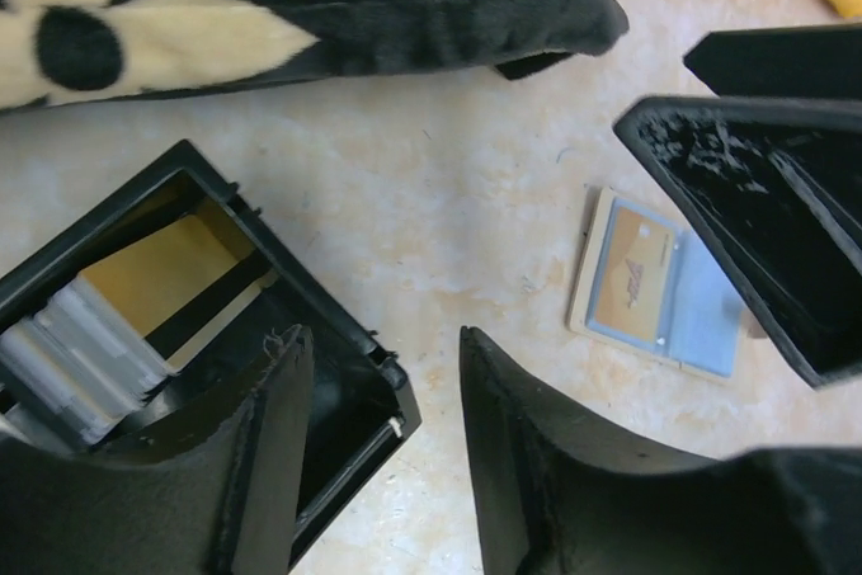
Seen from the camera, the gold card lies at a depth of 38.8 cm.
Tip to tip, the gold card measures about 8.8 cm.
